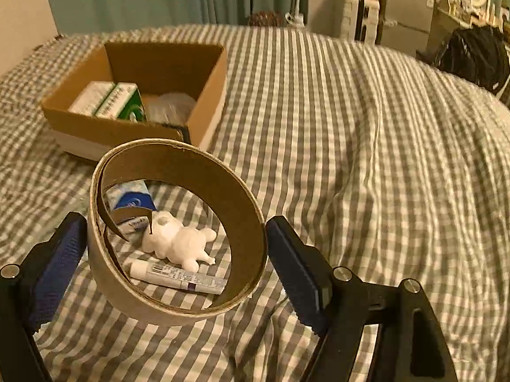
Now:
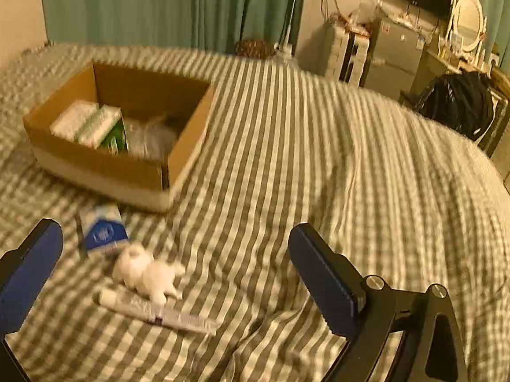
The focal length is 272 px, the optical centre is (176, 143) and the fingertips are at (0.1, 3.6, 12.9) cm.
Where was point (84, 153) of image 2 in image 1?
[104, 127]
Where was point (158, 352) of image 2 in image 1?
[193, 322]
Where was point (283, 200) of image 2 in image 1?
[309, 158]
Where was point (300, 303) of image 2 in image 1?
[335, 260]
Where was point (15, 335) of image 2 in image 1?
[48, 323]
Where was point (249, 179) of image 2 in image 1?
[273, 140]
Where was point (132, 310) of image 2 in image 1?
[164, 279]
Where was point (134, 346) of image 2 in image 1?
[168, 317]
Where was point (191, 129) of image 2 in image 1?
[208, 93]
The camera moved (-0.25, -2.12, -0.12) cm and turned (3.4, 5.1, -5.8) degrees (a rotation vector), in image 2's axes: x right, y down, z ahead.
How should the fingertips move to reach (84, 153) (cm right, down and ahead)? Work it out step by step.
Match in image 1: (104, 127)
Lens distortion: small
With the camera's turn undone = (104, 127) rotated by (-3.4, -5.1, 5.8) degrees = (79, 134)
Shift in y = 134 − 153 = -19 px
Pixels from centre = 134 − 143 = -9 px
Depth = (focal length × move down − pixels from centre × move ahead) ÷ shift = (272 × (-2.12) − (-9) × (-0.12)) ÷ (-19) = (-576.64 − 1.08) ÷ (-19) = -577.72 ÷ (-19) = 30.4 cm
Right of the camera ≈ -10.7 cm
Down from the camera ≈ 1.2 cm
From the fingertips = (right, down, depth) − fingertips = (-10.7, 1.2, 30.4) − (0.1, 3.6, 12.9) = (-10.8, -2.4, 17.5) cm
Is that point where the fingertips would close? no
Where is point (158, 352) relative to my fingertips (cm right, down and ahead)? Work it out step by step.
Match in image 1: (193, 322)
Lens distortion: too large to triangulate
Estimated depth ≈ 19.1 cm
Right of the camera ≈ -1.6 cm
Down from the camera ≈ 18.8 cm
From the fingertips = (right, down, depth) − fingertips = (-1.6, 18.8, 19.1) − (0.1, 3.6, 12.9) = (-1.7, 15.2, 6.2) cm
Is that point where the fingertips would close? no
